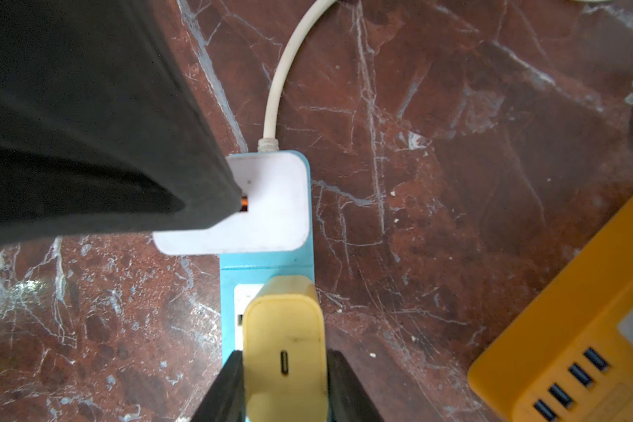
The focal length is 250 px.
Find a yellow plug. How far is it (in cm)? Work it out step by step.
Position in the image: (284, 325)
Opposite edges: (243, 357), (325, 354)
Span in the image = √((325 − 243)² + (357 − 354)²) = 82 px
Real span ≈ 2.8 cm
Distance from the camera = focal length × real span / span in the image = 250 × 2.8 / 82 = 8.5 cm
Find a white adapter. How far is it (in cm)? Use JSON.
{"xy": [275, 223], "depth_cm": 7.5}
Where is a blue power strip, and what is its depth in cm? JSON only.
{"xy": [264, 265], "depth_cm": 12.3}
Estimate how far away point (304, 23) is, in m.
0.15
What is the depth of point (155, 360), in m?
0.16
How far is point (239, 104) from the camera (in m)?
0.16
